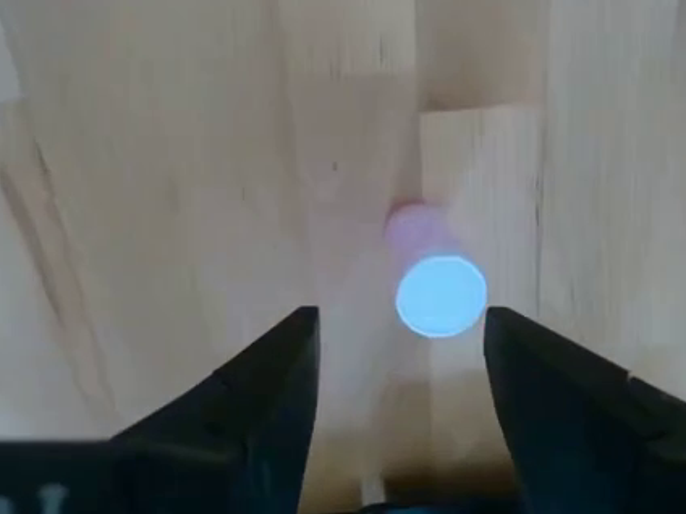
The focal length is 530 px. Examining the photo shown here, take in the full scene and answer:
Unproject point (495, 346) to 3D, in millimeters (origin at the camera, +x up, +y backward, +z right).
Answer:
(-17, -98, 29)

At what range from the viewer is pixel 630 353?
0.755 ft

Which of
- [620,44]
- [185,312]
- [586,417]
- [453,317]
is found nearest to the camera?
[586,417]

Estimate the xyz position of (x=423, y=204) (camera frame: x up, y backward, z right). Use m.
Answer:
(0.021, -0.203, 0.031)

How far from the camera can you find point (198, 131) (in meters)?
0.19

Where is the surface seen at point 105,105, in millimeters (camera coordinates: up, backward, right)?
(55, -189, -86)

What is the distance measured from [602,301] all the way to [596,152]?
6.5 centimetres

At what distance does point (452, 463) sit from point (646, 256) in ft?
0.42

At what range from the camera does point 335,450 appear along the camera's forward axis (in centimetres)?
24.7

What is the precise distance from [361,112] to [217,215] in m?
0.07

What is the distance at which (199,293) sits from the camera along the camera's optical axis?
21.7 cm

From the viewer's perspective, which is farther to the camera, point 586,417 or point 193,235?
point 193,235

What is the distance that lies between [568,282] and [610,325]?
0.03 m

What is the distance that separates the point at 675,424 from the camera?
59 mm

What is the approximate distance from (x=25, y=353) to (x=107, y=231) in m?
0.07

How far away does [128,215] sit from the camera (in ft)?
0.67

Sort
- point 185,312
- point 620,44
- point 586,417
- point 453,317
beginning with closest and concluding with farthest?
point 586,417
point 453,317
point 620,44
point 185,312

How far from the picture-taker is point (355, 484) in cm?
25.5

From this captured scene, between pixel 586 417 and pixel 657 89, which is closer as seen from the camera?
pixel 586 417

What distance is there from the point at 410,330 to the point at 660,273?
0.356ft

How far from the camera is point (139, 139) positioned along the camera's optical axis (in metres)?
0.19

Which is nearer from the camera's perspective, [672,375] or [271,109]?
[271,109]

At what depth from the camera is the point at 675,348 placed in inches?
9.05
